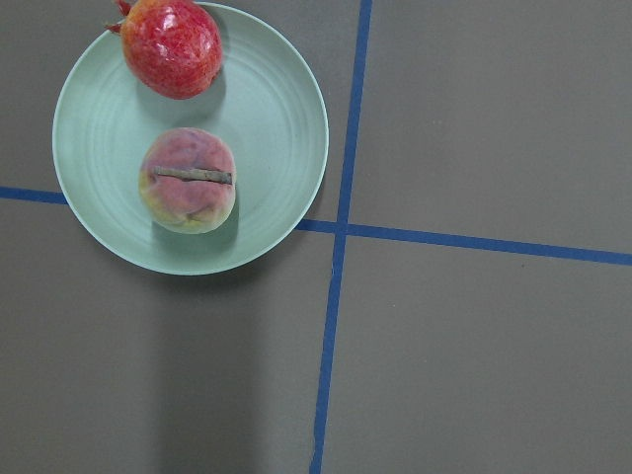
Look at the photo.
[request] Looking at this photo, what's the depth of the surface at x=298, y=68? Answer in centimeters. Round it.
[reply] Roughly 39 centimeters.
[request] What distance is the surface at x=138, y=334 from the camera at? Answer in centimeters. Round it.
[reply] Roughly 40 centimeters.
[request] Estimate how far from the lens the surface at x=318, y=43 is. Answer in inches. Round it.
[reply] Roughly 16 inches.
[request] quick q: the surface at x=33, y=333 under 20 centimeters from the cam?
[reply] No.
